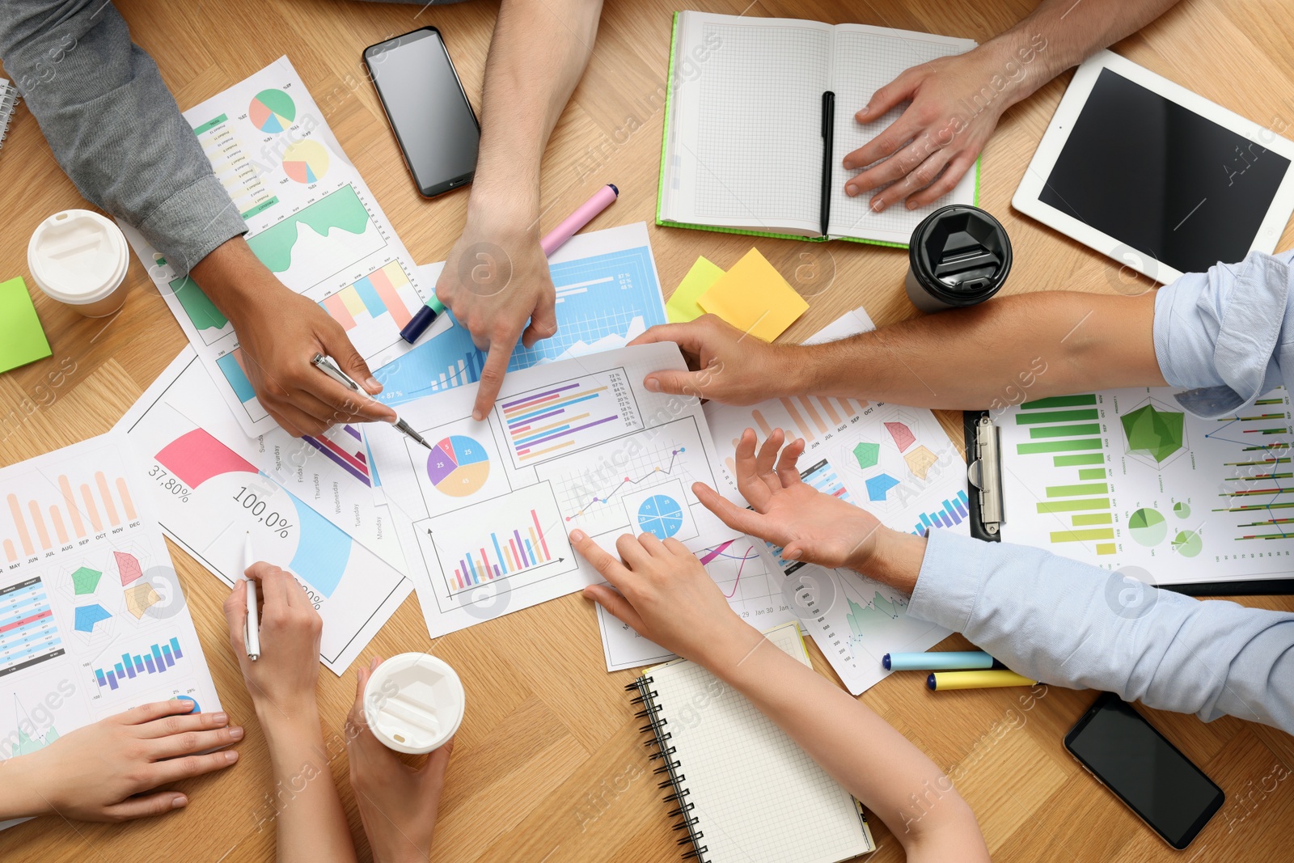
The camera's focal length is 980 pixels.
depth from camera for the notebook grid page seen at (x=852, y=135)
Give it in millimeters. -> 904
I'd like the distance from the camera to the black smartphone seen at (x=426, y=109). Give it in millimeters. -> 883
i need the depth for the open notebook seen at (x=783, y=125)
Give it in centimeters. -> 89.9
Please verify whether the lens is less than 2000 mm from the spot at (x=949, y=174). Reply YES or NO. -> YES.
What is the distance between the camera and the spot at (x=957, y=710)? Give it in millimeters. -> 856
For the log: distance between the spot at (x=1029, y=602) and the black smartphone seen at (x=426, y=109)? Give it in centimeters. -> 67.7
